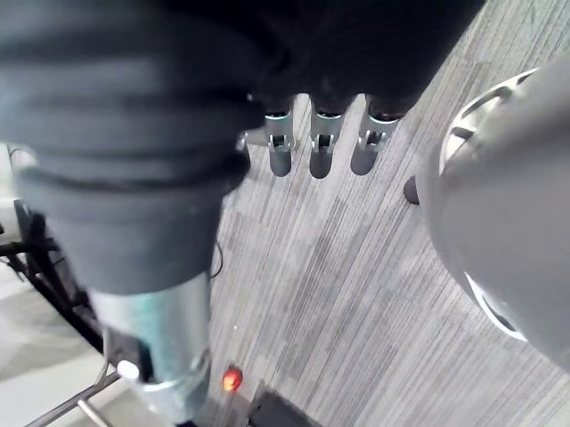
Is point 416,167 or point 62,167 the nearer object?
point 62,167

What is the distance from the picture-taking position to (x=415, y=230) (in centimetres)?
56.5

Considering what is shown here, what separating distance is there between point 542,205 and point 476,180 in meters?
0.050

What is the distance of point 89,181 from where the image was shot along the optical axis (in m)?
0.051

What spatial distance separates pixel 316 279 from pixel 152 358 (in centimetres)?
65.3

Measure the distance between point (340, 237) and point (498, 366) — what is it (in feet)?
1.310

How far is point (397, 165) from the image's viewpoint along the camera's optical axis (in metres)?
0.565

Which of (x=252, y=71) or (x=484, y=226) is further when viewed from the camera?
(x=484, y=226)

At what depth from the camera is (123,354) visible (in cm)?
8.1

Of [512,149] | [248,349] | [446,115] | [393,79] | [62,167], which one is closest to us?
[62,167]

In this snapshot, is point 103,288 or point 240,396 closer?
point 103,288

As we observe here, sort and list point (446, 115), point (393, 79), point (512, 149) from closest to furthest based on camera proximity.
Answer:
point (393, 79), point (512, 149), point (446, 115)

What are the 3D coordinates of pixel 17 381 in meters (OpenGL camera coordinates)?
(-0.896, -0.544, -0.910)

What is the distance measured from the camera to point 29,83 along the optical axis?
0.041 meters

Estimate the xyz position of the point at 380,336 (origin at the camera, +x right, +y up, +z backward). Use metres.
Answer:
(0.246, -0.271, -0.646)

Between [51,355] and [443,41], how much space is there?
144.9cm

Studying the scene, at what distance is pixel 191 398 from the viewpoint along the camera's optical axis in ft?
0.335

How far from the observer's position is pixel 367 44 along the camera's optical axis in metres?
0.060

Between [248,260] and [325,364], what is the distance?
356mm

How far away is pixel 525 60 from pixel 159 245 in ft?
2.127

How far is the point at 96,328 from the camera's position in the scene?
1179mm

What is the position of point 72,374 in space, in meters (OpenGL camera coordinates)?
(-0.776, -0.572, -1.019)

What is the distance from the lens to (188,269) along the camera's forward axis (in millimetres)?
69
